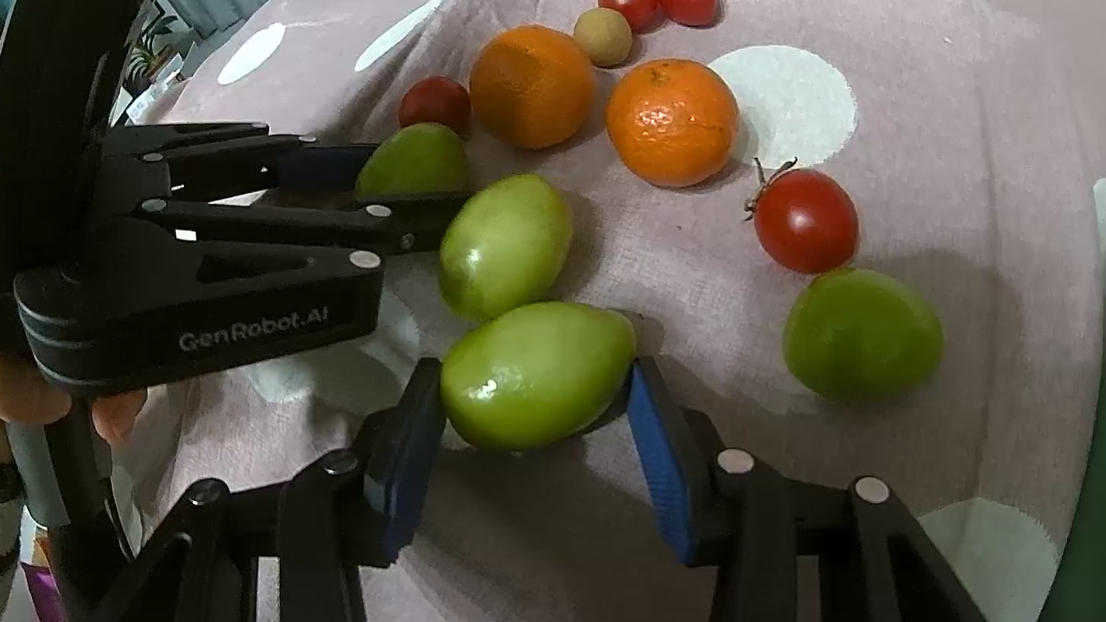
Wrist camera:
What's the distance from my viewpoint to the green mango @ (532,376)? Answer: approximately 10.1 cm
narrower than 5 cm, the green mango @ (532,376)? True or false? Answer: true
In the real world, how long is the green mango @ (532,376)? Answer: approximately 4.9 cm
